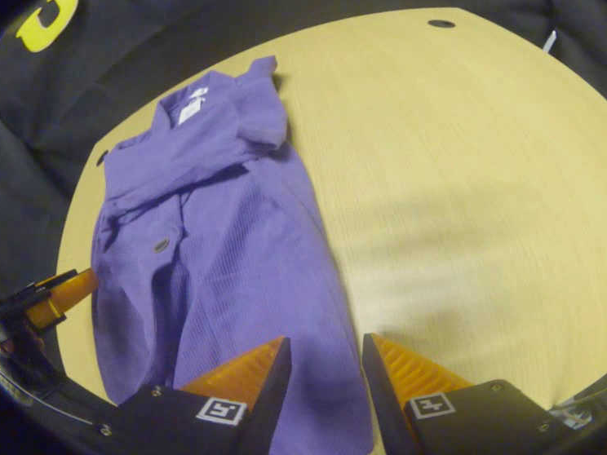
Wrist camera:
**Work out how far the surface at [481, 258] is from the camera's viewpoint. Roughly is fine. Tell me briefly.**
About 16 centimeters from the camera.

**Next: the surface at [152, 83] or the surface at [222, 306], which is closer to the camera? Tell me briefly.**
The surface at [222, 306] is the nearer one.

**Depth reading at the surface at [396, 69]? Roughly is fine. Tell me briefly.**
Roughly 28 centimeters from the viewpoint.

**What's the depth to the surface at [288, 214]? Roughly is fine. Tell me briefly.**
I'd estimate 22 centimeters.

**Guess how far the surface at [338, 417] is from the lens. Roughly is fine. Tell me briefly.**
It's roughly 14 centimeters from the lens.

**camera to the surface at [121, 271] distance pls
Roughly is fine. Tell me briefly.**
I'd estimate 27 centimeters.

**What's the length of the vector from the surface at [338, 417] to the surface at [121, 271]? Roughly is fine. Tell me briefly.**
Roughly 30 centimeters.

